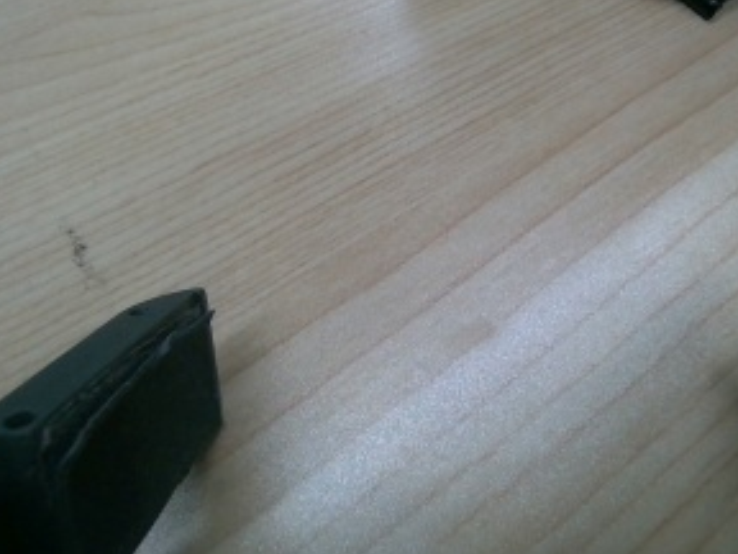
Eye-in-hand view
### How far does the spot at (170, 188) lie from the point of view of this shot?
I'd estimate 12.3 cm.

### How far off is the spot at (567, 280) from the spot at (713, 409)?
Approximately 3.4 cm.

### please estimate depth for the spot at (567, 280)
Somewhere near 10.5 cm.

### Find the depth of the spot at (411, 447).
About 9.5 cm.

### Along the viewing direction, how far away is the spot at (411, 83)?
It's about 12.9 cm away.

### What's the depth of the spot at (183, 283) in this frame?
11.4 cm or so.

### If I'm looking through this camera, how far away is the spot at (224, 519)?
Looks like 9.4 cm.

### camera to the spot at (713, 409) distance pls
9.1 cm.

